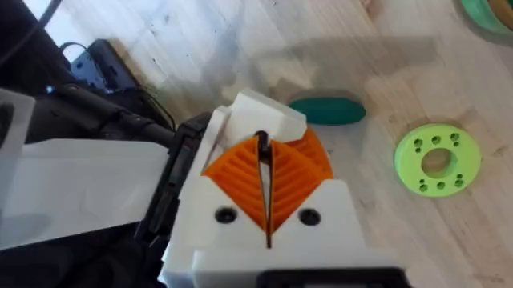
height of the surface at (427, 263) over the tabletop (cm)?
0.0 cm
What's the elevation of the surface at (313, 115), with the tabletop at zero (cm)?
2.7 cm
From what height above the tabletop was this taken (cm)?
36.9 cm
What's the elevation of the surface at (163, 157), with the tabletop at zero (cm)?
19.7 cm
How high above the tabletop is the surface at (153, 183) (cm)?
20.2 cm
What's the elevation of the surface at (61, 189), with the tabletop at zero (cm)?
25.4 cm
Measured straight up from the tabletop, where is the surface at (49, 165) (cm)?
25.9 cm
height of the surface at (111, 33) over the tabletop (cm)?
0.0 cm
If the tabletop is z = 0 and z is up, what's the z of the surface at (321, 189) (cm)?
27.0 cm
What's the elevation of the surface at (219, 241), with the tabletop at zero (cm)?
29.8 cm
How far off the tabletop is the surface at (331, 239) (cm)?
29.3 cm
